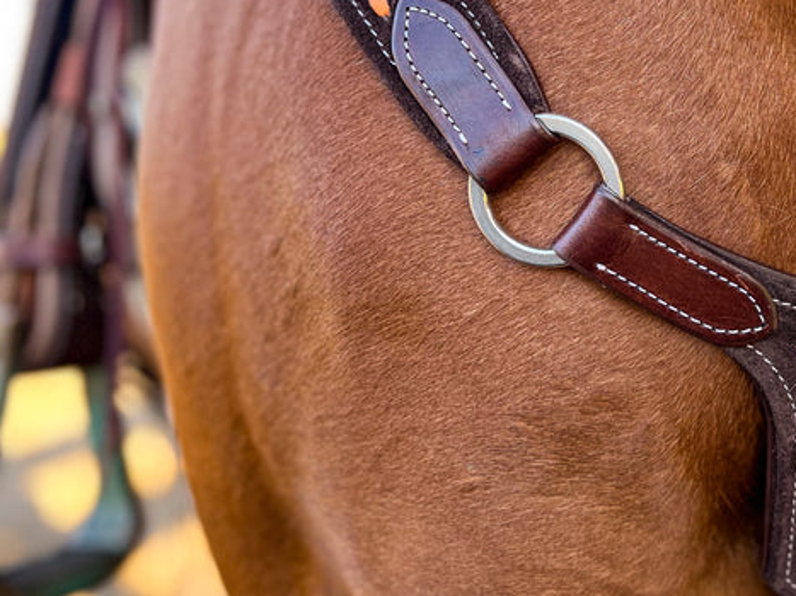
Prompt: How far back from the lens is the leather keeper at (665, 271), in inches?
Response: 28

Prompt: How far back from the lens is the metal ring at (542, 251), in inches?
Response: 28

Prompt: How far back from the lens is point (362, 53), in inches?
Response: 30

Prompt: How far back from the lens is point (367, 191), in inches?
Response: 30

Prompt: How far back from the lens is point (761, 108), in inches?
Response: 27

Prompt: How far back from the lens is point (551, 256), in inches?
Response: 28

